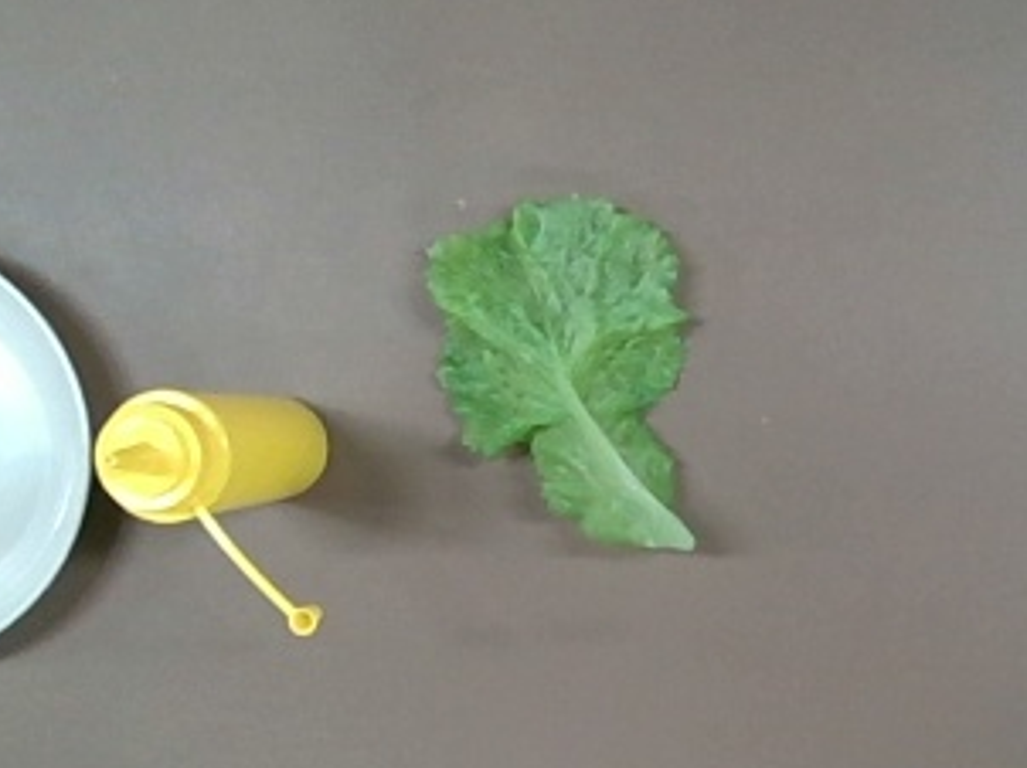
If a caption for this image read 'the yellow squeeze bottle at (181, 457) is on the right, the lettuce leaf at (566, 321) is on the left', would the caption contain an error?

Yes

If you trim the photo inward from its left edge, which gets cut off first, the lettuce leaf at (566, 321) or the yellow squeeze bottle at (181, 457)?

The yellow squeeze bottle

